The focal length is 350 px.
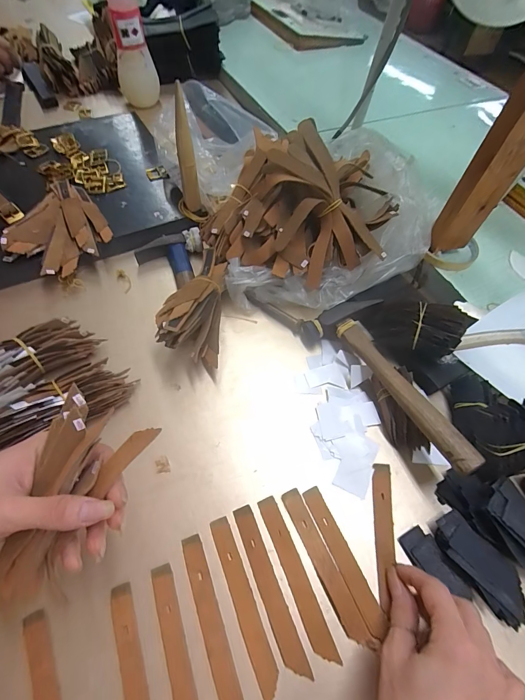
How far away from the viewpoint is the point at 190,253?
0.476 m

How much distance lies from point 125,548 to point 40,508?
0.115 m

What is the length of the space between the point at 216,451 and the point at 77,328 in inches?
8.15

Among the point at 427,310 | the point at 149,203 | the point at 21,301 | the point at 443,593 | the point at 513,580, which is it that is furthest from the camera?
the point at 149,203

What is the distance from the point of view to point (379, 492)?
328 mm

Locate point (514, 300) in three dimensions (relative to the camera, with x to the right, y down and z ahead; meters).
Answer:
(0.292, -0.058, 0.401)

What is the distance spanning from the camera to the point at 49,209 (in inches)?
17.60

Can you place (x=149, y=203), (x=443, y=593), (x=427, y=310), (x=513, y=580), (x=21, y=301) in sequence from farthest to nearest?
(x=149, y=203) → (x=21, y=301) → (x=427, y=310) → (x=513, y=580) → (x=443, y=593)

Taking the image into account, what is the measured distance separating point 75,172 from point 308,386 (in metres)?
0.453

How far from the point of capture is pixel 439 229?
0.427 meters

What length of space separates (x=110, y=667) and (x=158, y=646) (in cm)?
3.5

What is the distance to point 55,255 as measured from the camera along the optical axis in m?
0.424

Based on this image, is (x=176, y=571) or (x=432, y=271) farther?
(x=432, y=271)

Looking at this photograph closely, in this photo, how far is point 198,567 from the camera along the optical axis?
0.288 m

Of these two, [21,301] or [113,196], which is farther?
[113,196]

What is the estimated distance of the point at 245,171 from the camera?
0.449m

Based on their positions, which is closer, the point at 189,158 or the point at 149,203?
the point at 189,158

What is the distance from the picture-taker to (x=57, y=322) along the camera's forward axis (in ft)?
1.229

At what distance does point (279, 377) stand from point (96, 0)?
945 mm

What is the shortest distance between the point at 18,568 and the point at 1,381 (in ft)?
0.607

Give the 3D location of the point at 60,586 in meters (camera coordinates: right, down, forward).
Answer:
(-0.160, 0.188, 0.276)

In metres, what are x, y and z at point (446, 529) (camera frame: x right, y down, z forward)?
(0.160, 0.156, 0.301)

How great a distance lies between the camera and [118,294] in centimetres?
43.2
